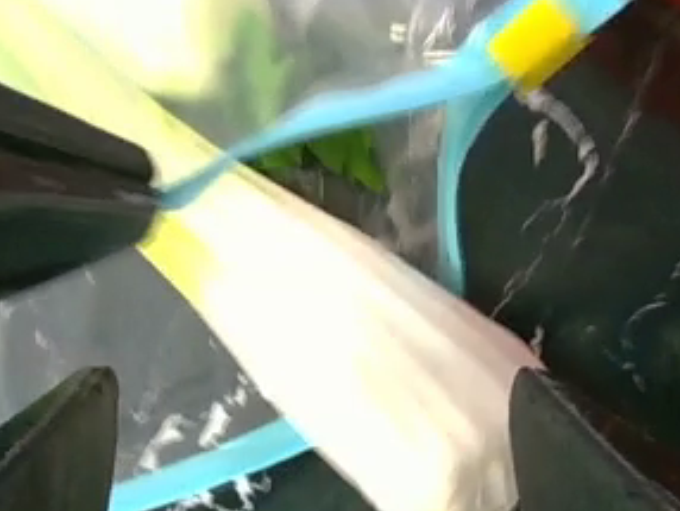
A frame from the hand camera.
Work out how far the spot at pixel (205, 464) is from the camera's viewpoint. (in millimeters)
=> The depth is 287 millimetres.
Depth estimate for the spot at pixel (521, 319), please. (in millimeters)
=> About 244 millimetres.
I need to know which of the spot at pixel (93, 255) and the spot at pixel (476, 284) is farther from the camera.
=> The spot at pixel (476, 284) is further away.
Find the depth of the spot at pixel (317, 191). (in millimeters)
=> 290 millimetres from the camera.
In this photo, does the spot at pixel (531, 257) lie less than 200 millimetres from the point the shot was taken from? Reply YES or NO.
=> NO
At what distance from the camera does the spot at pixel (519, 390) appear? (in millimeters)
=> Somewhere near 146 millimetres.
